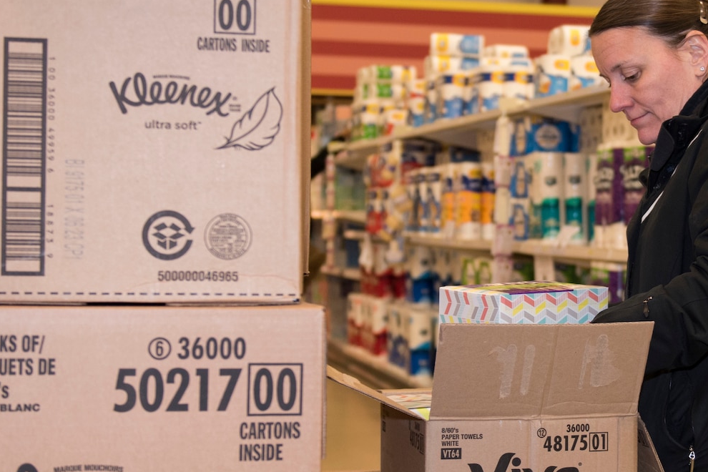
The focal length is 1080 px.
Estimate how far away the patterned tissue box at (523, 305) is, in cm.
146.4
